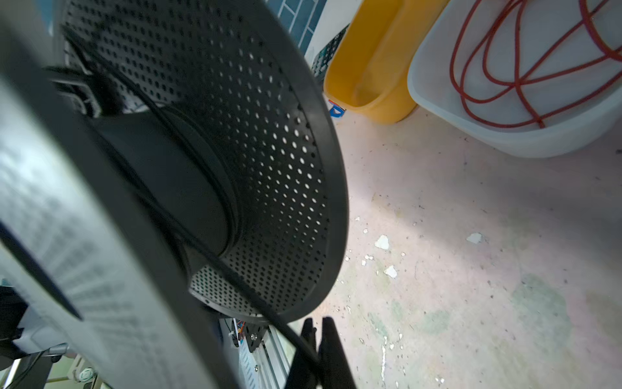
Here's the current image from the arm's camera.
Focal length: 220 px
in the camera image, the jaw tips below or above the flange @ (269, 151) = below
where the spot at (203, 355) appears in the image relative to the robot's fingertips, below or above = below
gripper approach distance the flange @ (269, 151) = 2.7 cm
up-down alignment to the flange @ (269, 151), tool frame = up 6.5 cm
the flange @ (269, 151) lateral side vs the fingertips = left
